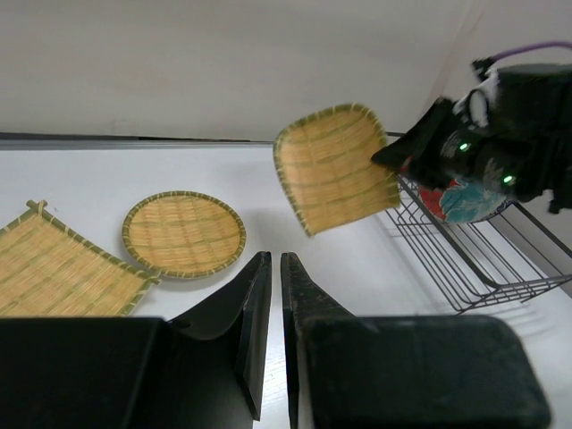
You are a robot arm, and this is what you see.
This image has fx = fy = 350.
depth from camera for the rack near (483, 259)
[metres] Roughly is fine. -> 0.71 m
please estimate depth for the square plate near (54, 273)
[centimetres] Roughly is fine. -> 43 cm
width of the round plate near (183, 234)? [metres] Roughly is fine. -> 0.18 m
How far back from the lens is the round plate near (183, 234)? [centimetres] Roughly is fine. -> 53 cm
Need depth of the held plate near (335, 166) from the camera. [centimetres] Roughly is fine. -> 52 cm
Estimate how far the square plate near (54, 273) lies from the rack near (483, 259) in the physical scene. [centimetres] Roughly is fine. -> 75 cm
